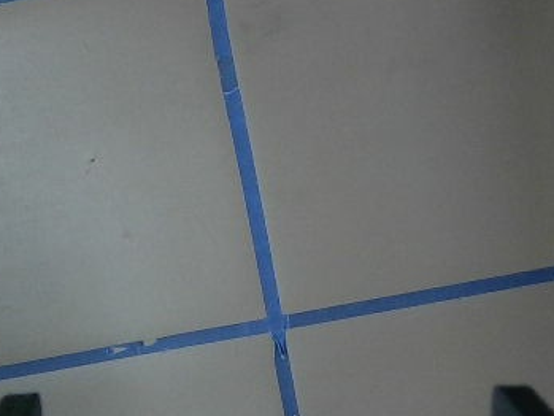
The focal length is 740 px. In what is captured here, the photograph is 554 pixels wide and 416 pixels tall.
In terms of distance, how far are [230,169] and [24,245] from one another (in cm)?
14.1

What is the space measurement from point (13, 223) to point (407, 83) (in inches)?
10.20

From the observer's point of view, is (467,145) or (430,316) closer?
(467,145)

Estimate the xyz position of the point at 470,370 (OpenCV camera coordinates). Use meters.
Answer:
(0.126, 0.106, 0.510)

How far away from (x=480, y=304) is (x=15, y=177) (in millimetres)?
307

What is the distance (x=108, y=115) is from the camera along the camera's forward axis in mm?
441

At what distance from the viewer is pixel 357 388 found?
509 millimetres

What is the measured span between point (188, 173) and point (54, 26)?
120 millimetres

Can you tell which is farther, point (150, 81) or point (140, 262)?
point (140, 262)

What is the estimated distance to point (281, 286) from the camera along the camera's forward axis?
19.03 inches

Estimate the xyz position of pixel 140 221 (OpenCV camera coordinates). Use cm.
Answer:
(-8.6, 0.9, 46.3)

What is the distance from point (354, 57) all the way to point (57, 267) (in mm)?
228

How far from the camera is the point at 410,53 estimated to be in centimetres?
44.3

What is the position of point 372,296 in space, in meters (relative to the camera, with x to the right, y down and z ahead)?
(0.060, 0.056, 0.490)

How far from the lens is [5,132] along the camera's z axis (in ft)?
1.44

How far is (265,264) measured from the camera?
1.568 ft

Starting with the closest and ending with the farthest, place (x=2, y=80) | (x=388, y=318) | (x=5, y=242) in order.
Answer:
(x=2, y=80) < (x=5, y=242) < (x=388, y=318)

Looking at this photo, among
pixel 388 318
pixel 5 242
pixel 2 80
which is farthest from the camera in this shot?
pixel 388 318

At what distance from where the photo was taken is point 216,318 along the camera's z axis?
19.17 inches

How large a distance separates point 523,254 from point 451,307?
5.6 cm

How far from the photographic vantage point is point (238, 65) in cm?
43.8

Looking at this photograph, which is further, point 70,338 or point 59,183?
point 70,338

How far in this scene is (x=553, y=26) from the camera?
445 millimetres
